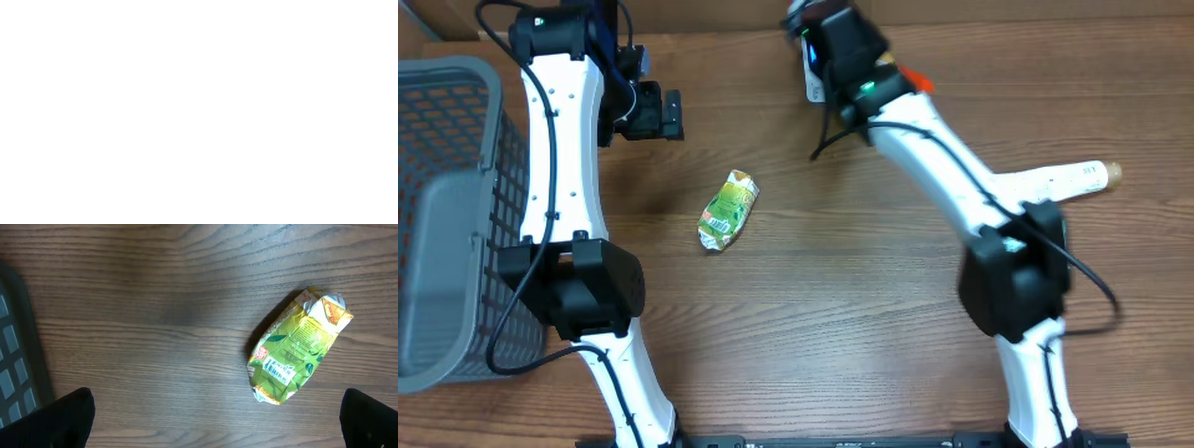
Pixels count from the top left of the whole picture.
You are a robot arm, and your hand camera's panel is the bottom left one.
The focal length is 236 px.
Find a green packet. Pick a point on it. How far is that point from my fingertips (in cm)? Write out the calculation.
Where the fingertips would meet: pixel (211, 401), depth ~ 9.5 cm
Green packet: pixel (299, 346), depth ~ 24.3 cm
Forward = object depth - fingertip depth = 24.3 - 9.5 = 14.8 cm
Right of the fingertips ~ 9.0 cm
Down from the fingertips ~ -0.4 cm
Straight-line distance = sqrt(forward**2 + right**2 + down**2) = sqrt(14.8**2 + 9.0**2 + (-0.4)**2) = 17.3 cm
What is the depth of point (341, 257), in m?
0.26
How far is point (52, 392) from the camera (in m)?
0.32
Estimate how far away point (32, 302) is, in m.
0.28
